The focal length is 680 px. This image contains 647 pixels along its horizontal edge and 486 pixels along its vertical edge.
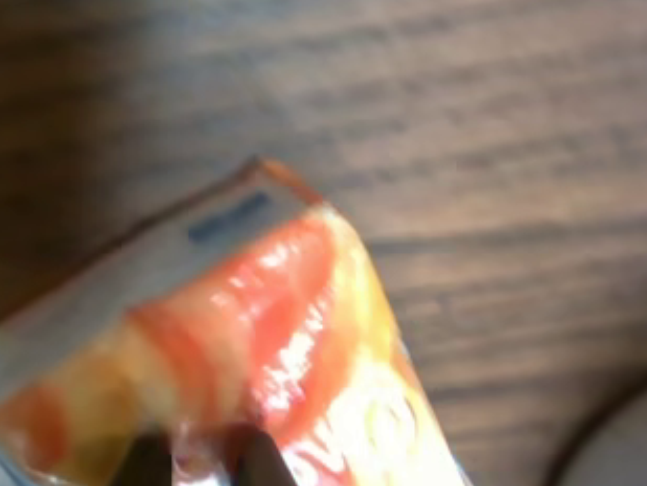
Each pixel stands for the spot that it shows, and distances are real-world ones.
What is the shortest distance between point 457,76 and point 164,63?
0.05 metres

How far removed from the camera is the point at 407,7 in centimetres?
10.5

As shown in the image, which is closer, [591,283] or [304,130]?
[304,130]

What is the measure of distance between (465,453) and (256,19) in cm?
9.3

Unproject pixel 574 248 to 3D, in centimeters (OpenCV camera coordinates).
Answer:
(4.4, 0.1, 13.2)

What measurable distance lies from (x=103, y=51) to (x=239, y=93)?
2.1 centimetres

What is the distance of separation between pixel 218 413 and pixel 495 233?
62mm

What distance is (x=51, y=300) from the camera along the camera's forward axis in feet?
0.32

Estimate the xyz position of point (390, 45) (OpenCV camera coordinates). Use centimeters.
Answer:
(1.0, -3.0, 10.6)

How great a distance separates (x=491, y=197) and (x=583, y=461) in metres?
0.06

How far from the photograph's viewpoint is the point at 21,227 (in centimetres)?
9.4

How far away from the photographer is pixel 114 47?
0.09m

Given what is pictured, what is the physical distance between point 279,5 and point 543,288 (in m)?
0.07

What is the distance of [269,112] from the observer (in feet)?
0.34

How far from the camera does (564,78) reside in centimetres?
11.9

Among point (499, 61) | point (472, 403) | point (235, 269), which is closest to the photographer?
point (235, 269)

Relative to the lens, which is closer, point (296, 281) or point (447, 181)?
point (296, 281)

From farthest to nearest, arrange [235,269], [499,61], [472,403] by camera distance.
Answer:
[472,403] → [499,61] → [235,269]

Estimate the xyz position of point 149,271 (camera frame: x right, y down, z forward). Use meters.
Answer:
(-0.024, 0.004, 0.091)

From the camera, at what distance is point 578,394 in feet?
0.48

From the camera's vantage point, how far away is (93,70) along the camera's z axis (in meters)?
0.09

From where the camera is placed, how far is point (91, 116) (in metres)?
0.09

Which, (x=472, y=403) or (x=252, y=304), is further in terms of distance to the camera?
(x=472, y=403)
